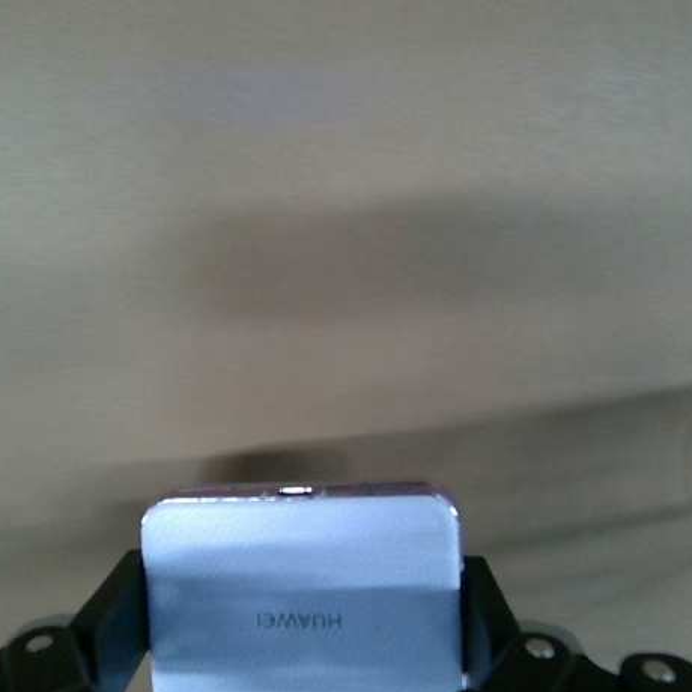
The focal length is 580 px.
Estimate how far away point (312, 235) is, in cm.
16.2
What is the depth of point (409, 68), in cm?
15.4
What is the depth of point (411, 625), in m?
0.139
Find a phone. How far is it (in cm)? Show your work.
Position in the image: (306, 600)
Endpoints: (148, 601), (459, 601)
Size in pixels = 459 - 148 = 311 px
Real size ≈ 7.5 cm
Depth = focal length · real size / size in pixels = 580 · 7.5 / 311 = 14.0 cm
